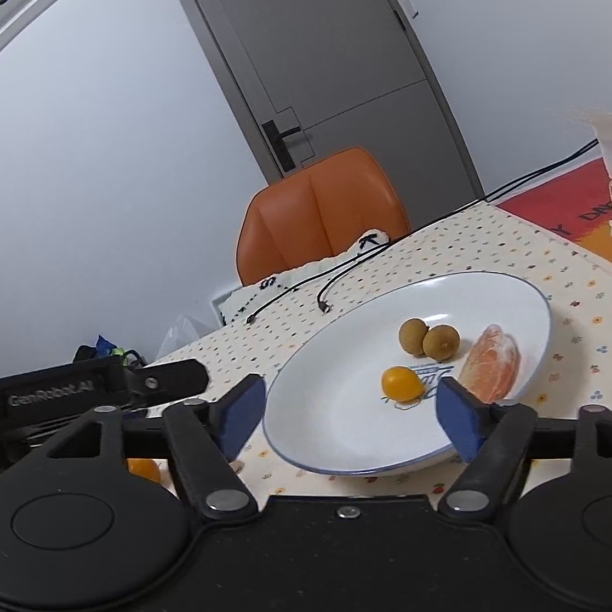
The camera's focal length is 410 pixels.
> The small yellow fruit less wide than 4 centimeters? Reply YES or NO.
YES
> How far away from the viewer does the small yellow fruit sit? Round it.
27 centimeters
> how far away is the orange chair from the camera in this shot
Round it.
102 centimeters
